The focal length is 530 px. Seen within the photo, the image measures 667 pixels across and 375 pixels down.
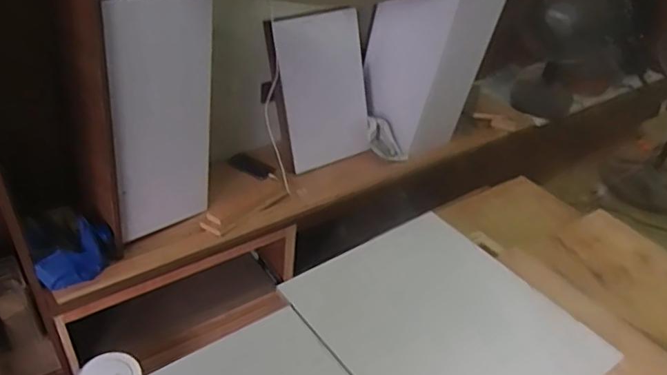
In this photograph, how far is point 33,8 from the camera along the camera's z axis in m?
1.096

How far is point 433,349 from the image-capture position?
1.107m

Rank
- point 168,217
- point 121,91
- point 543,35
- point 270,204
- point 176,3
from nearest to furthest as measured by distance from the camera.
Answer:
point 176,3 → point 121,91 → point 270,204 → point 168,217 → point 543,35

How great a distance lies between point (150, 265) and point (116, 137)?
44.1cm

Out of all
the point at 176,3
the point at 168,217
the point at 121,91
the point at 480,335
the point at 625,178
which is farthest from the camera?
the point at 625,178

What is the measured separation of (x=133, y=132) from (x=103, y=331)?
66.3cm

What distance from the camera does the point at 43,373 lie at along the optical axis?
1.485 m

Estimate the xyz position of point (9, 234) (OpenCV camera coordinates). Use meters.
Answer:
(-0.861, 0.123, 1.335)

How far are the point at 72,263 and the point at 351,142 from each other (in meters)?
1.043

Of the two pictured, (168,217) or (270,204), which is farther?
(168,217)

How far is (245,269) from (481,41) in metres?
1.053

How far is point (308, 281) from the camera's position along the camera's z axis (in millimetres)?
1125

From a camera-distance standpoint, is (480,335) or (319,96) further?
(319,96)

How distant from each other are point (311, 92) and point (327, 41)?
17.7cm

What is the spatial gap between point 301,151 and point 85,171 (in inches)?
28.98

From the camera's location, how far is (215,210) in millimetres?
1630

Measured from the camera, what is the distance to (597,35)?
2.169m

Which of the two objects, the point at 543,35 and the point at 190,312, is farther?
the point at 543,35

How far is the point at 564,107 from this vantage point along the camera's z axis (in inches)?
93.70

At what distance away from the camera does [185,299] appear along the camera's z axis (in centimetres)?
171.8

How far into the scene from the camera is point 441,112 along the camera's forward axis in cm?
188.4

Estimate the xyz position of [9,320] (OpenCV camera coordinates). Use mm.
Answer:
(-937, 383, 1443)

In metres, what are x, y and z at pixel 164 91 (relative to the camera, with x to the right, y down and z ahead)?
(-0.500, -0.284, 1.538)
